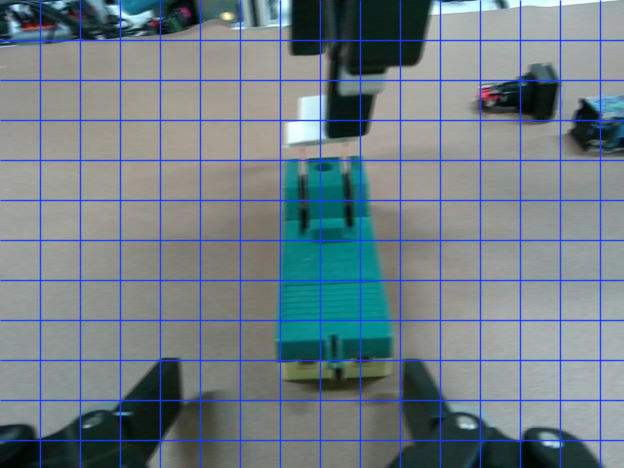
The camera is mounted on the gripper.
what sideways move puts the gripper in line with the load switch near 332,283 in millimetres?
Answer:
right 18 millimetres
